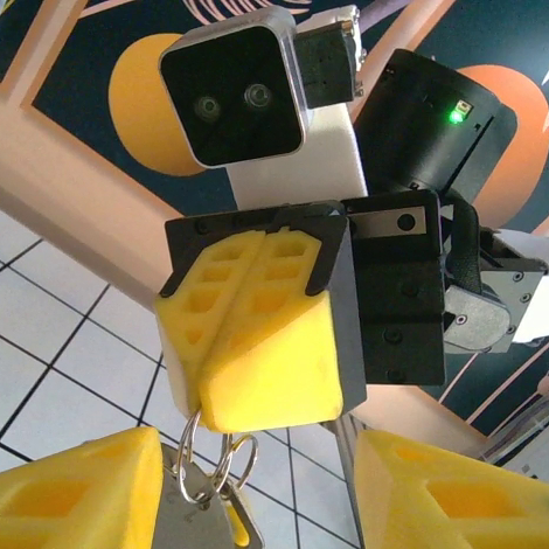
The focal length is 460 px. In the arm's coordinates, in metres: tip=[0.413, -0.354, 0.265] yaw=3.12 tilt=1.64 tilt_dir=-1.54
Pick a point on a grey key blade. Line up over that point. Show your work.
Grey key blade: at (192, 532)
Spot straight below the gripper: (179, 533)
Offset right in the image ≈ 0.004 m
Offset up in the image ≈ 0.004 m
Image right, in the arm's axes = (cos(yaw), sin(yaw)) = (cos(3.12), sin(3.12)) = (-1.000, 0.022)
Image up, in the arm's axes = (-sin(yaw), cos(yaw)) = (-0.022, -1.000)
Move = offset right × image right + offset up × image up = 0.004 × (-1.000, 0.022) + 0.004 × (-0.022, -1.000) = (-0.004, -0.004) m
New position = tip + move = (0.413, -0.354) + (-0.004, -0.004) = (0.409, -0.358) m
Length of the move = √((-0.004)² + (-0.004)²) = 0.006 m
Lined up to begin with (within 0.02 m)? 0.006 < 0.02, so yes
